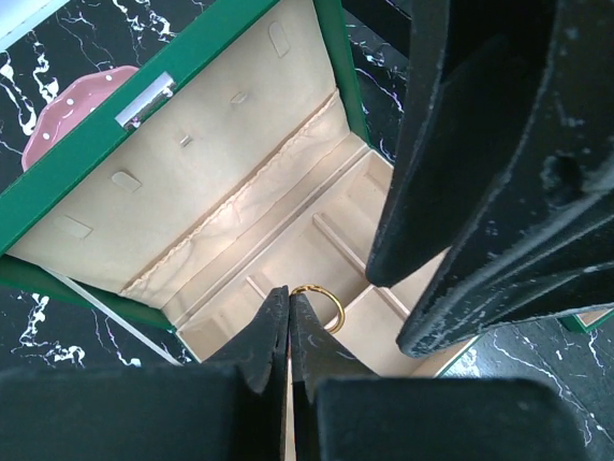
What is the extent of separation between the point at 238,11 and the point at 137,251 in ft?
0.55

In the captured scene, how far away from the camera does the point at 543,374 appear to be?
0.37 meters

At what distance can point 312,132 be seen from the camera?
0.32m

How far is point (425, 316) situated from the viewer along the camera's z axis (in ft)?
0.38

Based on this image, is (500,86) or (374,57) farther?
(374,57)

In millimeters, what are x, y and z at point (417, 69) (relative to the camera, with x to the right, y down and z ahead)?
(28, -41, 109)

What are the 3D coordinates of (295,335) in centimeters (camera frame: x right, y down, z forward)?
(-0.3, 2.4, 9.6)

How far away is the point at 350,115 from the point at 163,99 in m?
0.18

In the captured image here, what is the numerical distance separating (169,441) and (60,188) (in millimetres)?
196

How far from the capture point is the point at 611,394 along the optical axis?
1.182ft

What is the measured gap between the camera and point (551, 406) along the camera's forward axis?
0.107ft

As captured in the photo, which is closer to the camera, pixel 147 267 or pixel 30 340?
pixel 147 267

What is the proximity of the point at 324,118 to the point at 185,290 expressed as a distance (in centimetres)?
17.8

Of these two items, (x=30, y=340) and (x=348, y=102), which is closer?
(x=348, y=102)

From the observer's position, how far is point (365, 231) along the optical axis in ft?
1.30

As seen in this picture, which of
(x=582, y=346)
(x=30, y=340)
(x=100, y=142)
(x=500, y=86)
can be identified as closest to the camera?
(x=500, y=86)

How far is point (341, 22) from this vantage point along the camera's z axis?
0.801 feet

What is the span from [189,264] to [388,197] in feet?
0.76

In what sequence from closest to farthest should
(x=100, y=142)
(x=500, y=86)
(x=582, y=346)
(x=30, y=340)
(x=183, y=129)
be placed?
(x=500, y=86) → (x=100, y=142) → (x=183, y=129) → (x=582, y=346) → (x=30, y=340)

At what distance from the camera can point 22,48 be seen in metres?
0.47

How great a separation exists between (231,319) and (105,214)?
181 mm

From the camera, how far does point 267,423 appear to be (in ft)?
0.17

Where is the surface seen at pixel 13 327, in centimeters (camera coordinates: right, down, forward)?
(-29.7, 9.8, 41.0)
